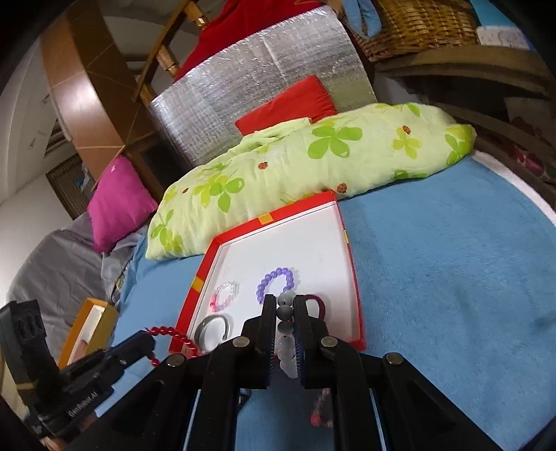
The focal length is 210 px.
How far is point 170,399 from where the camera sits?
0.142 feet

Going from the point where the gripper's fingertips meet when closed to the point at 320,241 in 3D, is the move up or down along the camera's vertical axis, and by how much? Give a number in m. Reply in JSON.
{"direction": "up", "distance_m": 0.041}

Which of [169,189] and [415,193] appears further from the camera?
[169,189]

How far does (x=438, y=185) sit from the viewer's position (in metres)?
0.285

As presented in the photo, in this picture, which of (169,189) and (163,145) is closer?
(169,189)

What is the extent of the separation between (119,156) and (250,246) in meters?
0.878

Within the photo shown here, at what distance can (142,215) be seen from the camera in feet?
2.435

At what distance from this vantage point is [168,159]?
956 millimetres

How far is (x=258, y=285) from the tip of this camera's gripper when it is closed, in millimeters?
172

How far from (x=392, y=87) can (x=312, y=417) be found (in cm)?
110.3

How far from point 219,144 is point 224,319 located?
0.918m

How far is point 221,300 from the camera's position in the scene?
1.059 ft

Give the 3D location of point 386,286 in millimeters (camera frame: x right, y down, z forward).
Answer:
(118, 47, 218)

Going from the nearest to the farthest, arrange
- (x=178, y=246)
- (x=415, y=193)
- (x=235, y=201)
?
(x=415, y=193) → (x=235, y=201) → (x=178, y=246)

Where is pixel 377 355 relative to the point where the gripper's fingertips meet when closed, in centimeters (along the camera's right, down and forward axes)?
(8.9, 6.8, 3.8)

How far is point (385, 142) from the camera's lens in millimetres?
305

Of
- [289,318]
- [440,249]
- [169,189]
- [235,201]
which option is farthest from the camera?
[169,189]

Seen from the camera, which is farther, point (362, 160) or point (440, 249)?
point (362, 160)

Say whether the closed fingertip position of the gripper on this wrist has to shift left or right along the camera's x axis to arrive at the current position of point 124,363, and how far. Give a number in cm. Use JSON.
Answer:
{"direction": "left", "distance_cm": 13.1}

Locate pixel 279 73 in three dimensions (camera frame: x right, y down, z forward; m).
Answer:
(-0.008, -0.721, 0.687)

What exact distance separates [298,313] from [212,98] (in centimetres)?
102.7

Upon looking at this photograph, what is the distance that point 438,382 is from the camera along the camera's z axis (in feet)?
0.383

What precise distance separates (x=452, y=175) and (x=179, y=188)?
66.1 cm

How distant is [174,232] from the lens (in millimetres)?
455

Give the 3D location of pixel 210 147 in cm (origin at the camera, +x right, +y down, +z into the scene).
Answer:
(-35.6, -48.8, 95.2)

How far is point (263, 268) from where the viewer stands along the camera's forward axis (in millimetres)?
333

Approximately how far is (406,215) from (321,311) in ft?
0.625
